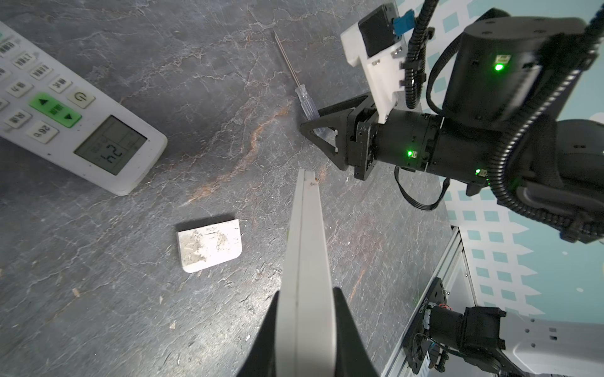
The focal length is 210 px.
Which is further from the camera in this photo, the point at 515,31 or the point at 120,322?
the point at 120,322

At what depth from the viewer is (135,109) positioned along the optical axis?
0.595 feet

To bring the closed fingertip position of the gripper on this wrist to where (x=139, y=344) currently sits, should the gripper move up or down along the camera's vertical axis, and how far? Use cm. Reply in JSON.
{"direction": "down", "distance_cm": 7.0}

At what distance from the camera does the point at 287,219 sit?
26.7 cm

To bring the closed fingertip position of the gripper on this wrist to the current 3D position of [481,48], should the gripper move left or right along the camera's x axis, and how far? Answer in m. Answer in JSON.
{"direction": "right", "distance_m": 0.116}

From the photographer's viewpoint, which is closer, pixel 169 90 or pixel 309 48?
pixel 169 90

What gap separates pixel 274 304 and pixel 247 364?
0.023 meters

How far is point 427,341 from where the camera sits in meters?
0.433

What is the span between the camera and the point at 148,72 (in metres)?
0.189

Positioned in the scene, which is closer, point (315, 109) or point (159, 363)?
point (159, 363)

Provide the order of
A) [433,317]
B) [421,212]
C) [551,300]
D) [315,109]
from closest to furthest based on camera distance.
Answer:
[315,109] < [433,317] < [421,212] < [551,300]

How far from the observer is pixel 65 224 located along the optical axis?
0.150m

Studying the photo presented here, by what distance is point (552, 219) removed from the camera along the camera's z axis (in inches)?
6.19

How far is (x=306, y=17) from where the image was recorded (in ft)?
1.060

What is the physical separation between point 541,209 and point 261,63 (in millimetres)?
303

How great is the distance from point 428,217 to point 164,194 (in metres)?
0.557

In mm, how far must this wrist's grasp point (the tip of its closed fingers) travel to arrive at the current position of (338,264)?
236

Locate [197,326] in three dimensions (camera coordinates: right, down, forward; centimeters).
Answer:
(-10.0, 12.4, 19.5)

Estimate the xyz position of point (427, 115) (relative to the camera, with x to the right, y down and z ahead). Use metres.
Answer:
(0.123, -0.063, 0.214)

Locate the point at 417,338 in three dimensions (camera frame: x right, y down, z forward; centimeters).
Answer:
(22.2, 29.1, 41.8)

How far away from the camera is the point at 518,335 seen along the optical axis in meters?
0.325

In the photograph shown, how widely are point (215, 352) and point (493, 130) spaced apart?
1.013 feet

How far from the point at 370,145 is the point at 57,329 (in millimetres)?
280

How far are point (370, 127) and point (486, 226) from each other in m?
0.620

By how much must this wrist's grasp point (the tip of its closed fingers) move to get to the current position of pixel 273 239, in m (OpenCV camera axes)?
(-0.038, 0.013, 0.158)

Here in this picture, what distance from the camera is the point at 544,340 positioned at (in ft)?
0.991

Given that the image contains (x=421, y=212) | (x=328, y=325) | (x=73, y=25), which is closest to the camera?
(x=328, y=325)
